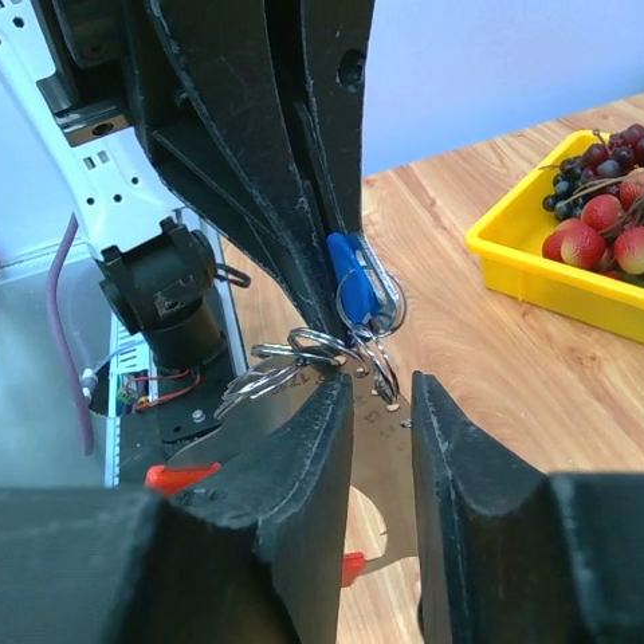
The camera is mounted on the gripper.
**Could you estimate how far the blue key at (353, 279) is from the fingertips of the gripper? No need to be exact.**
3 cm away.

